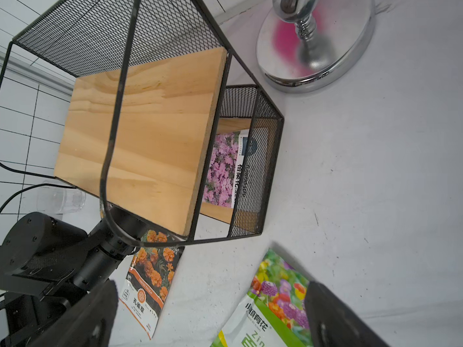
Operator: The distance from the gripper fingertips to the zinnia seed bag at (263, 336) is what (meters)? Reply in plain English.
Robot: Straight-line range from the fingertips to the zinnia seed bag at (263, 336): 0.246 m.
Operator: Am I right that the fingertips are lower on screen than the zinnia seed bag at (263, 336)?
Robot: No.
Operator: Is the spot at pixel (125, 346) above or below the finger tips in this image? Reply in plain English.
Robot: The spot at pixel (125, 346) appears below the finger tips in the image.
